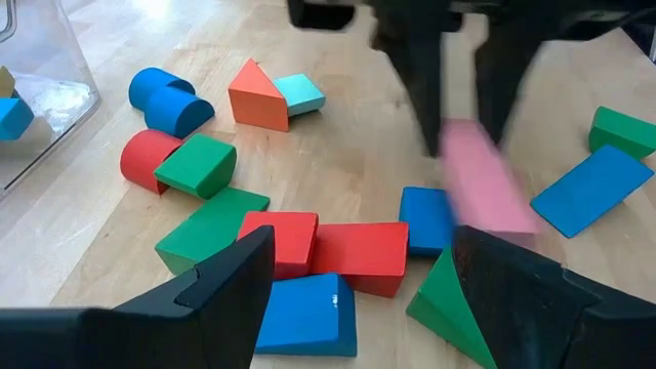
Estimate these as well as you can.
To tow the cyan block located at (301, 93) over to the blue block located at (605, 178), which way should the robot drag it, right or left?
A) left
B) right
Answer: B) right
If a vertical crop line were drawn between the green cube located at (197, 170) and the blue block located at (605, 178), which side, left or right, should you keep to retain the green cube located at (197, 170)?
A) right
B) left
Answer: B) left
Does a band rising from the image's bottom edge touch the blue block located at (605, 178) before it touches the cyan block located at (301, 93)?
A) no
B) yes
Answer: B) yes
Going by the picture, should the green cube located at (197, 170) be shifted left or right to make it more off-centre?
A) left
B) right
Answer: A) left
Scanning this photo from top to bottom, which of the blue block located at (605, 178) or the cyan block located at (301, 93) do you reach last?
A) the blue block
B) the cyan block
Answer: A) the blue block
